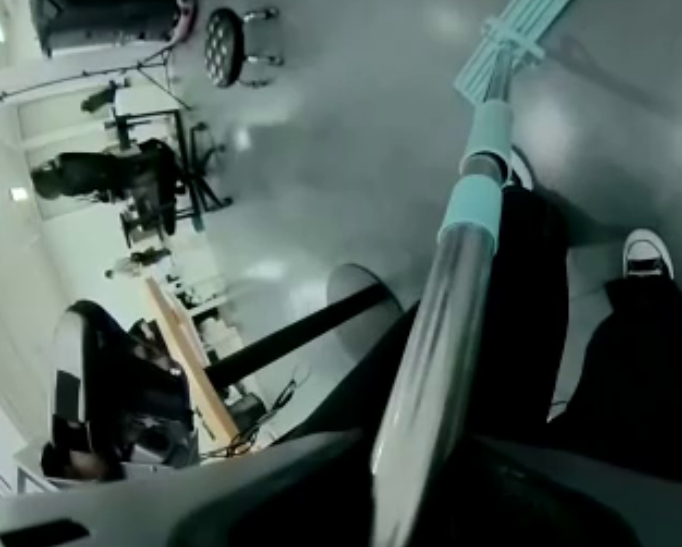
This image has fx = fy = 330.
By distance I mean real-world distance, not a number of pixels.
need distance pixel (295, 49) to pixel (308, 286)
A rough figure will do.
115cm

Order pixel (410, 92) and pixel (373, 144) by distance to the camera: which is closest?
pixel (410, 92)

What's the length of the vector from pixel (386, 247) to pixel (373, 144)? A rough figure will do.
37cm

